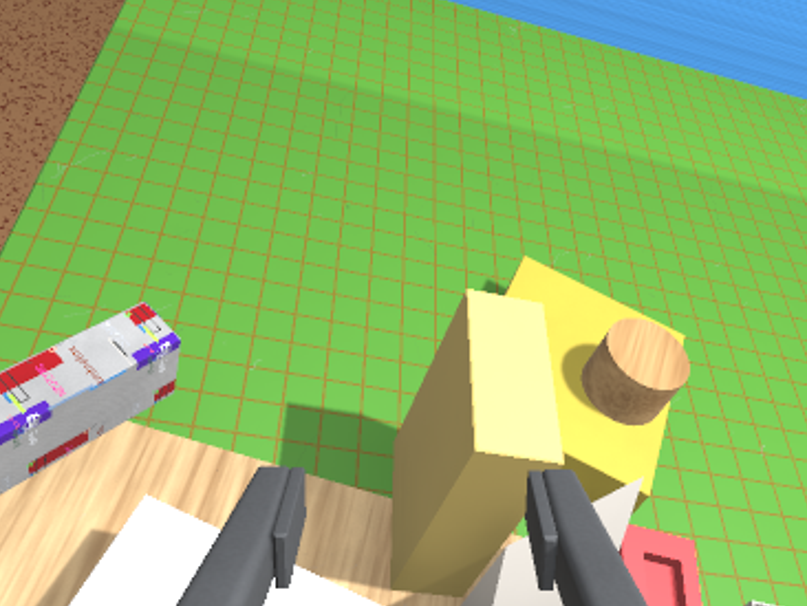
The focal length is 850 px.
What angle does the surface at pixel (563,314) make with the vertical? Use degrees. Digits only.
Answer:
90
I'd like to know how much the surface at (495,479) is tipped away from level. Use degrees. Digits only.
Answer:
90
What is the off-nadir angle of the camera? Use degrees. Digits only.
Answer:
44
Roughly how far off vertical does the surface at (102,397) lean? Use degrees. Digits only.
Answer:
0
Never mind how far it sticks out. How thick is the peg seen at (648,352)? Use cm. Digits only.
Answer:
5.4
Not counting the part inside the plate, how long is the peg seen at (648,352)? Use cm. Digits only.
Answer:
3.8
